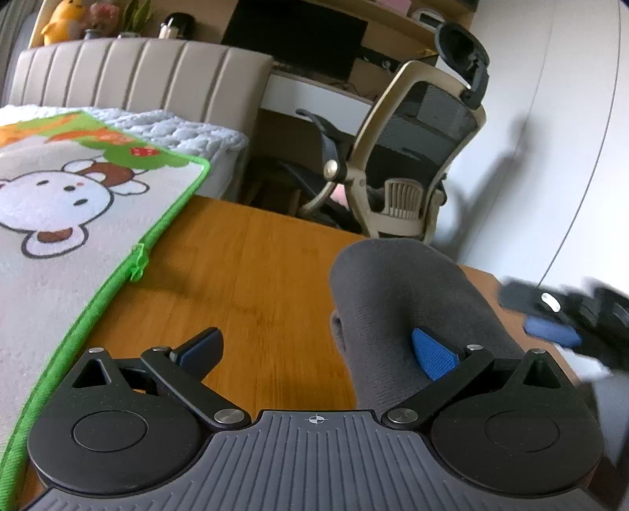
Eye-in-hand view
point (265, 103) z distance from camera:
108.5 centimeters
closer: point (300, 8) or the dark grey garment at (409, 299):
the dark grey garment at (409, 299)
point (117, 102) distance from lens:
88.8 centimeters
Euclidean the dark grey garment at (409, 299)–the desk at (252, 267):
16.0 centimeters
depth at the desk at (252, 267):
26.4 centimeters
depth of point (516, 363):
8.0 centimeters
